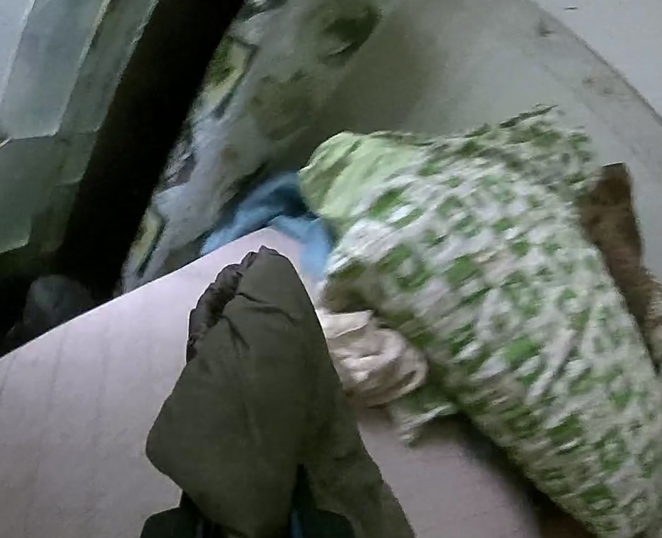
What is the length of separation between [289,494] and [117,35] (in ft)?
1.914

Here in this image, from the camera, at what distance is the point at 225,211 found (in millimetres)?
675

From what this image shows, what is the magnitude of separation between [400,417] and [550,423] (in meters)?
0.152

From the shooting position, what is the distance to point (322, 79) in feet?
2.027

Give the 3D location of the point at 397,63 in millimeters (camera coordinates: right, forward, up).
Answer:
(132, 719, 370)

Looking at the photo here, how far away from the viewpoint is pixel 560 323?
1.219ft

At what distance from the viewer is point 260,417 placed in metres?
0.095

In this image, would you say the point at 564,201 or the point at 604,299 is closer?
the point at 604,299

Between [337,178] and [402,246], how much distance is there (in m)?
0.122

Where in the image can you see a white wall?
[600,18]

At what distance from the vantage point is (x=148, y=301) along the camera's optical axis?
35.6 centimetres

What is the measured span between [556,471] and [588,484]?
1.63 inches

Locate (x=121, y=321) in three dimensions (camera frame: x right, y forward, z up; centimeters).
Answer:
(-16.6, 31.9, -3.8)

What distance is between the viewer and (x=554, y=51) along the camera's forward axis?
634 mm

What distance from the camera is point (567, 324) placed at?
0.371 metres

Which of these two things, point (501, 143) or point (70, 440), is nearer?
point (70, 440)

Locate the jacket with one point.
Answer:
(251, 375)

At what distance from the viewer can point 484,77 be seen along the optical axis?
0.681 metres

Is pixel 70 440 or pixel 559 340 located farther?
pixel 559 340
